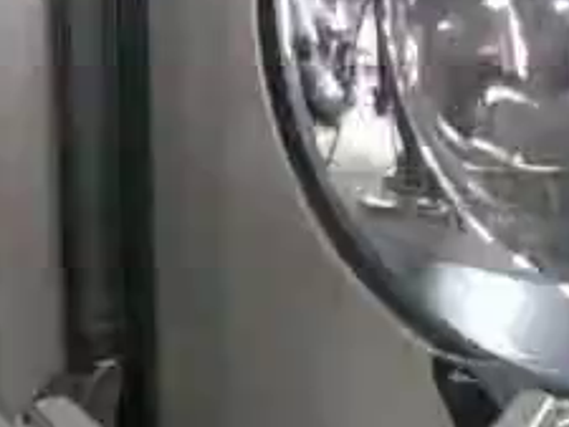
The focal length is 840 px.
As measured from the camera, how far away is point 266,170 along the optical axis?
56.1 cm

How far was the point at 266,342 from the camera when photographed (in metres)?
0.565

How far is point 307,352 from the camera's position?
0.575m

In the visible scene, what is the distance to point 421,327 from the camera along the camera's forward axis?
1.967ft

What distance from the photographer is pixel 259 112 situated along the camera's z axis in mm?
557

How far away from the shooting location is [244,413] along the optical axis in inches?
22.35

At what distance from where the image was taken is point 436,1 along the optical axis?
63.1 cm

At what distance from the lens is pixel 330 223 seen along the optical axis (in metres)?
0.586
